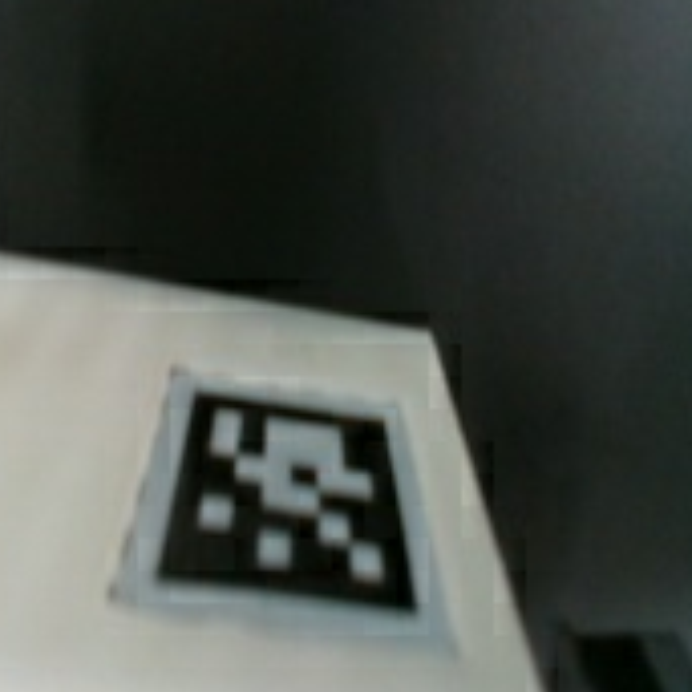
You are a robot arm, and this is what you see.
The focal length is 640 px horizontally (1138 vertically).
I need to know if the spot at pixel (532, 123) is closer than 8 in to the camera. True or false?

true

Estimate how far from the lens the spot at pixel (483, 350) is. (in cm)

8.4

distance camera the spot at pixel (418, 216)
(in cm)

8.0

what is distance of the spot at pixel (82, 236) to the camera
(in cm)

7.8

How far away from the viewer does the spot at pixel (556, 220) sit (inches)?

3.2

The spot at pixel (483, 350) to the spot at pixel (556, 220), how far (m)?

0.013

